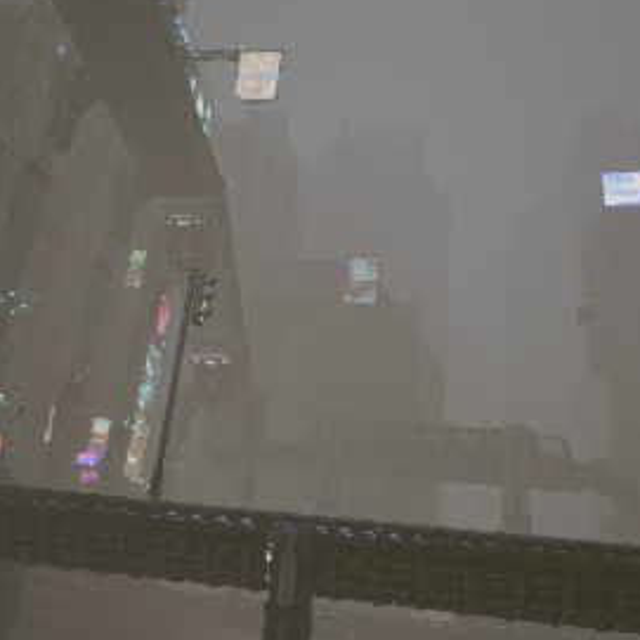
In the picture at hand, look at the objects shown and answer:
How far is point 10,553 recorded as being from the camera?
79.7ft

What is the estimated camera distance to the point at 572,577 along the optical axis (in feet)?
73.2

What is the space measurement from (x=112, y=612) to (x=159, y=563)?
2219 cm

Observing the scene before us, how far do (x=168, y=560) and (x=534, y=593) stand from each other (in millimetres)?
10988

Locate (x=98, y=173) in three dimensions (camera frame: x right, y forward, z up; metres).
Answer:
(-19.60, 64.03, 12.77)

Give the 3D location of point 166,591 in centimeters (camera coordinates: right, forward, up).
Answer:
(-1097, 5220, -1886)

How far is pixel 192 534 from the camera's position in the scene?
923 inches

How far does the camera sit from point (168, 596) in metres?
52.8

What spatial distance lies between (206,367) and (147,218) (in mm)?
21297

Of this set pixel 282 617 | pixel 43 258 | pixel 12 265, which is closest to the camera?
pixel 282 617

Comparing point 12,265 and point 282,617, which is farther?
point 12,265

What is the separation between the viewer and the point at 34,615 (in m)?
33.1

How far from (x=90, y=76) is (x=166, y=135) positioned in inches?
279

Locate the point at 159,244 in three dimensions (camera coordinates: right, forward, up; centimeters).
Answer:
(-1342, 6066, 622)

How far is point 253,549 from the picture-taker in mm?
23656

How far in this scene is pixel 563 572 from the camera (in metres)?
22.2

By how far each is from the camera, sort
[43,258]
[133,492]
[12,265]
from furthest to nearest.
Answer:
[133,492] → [43,258] → [12,265]

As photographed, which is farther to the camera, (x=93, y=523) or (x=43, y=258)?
(x=43, y=258)

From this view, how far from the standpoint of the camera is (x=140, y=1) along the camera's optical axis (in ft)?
127

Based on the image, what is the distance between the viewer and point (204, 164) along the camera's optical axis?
51.6 m

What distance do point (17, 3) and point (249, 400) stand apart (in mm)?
37223

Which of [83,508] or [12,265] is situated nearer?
[83,508]

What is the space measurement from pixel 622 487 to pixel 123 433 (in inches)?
1738
